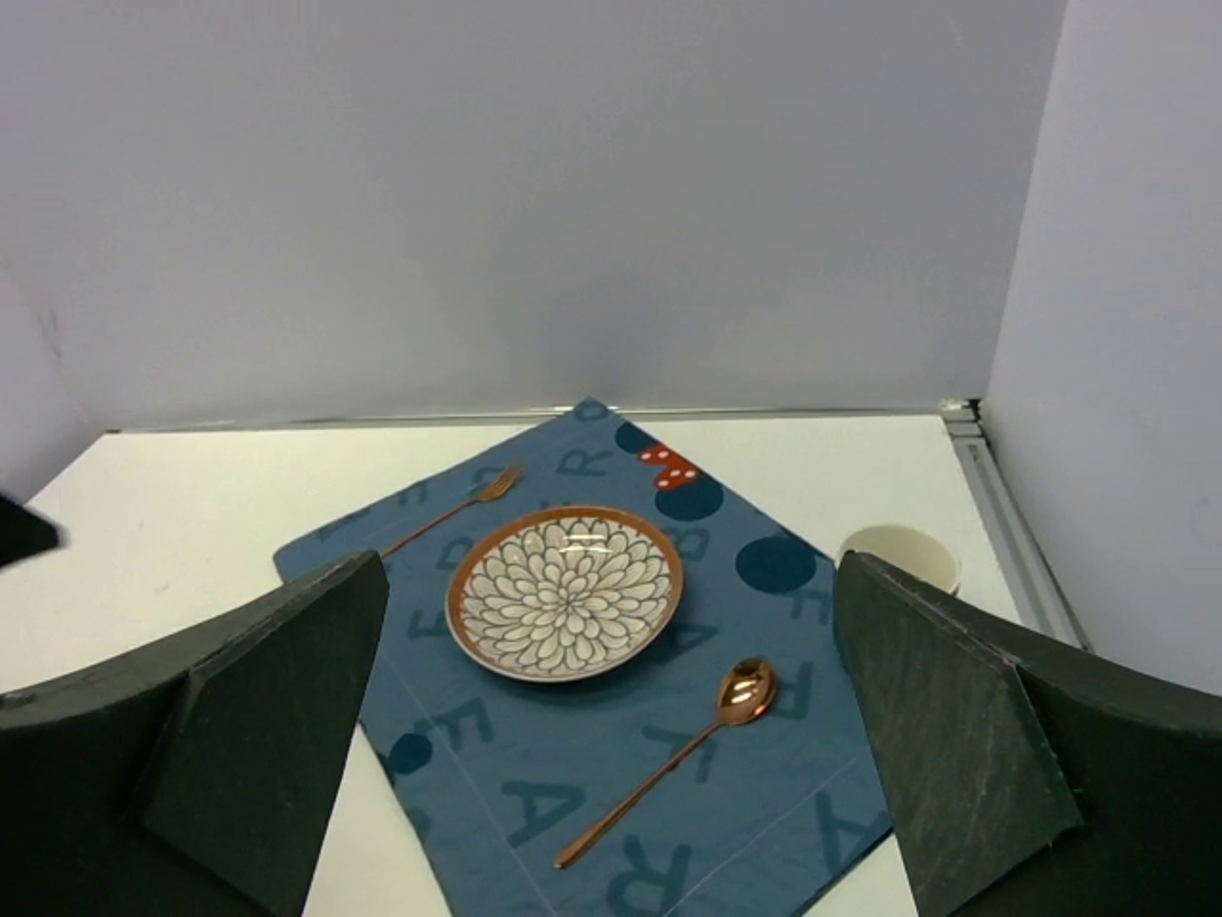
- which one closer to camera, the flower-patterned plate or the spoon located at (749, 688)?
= spoon
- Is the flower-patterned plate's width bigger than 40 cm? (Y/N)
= N.
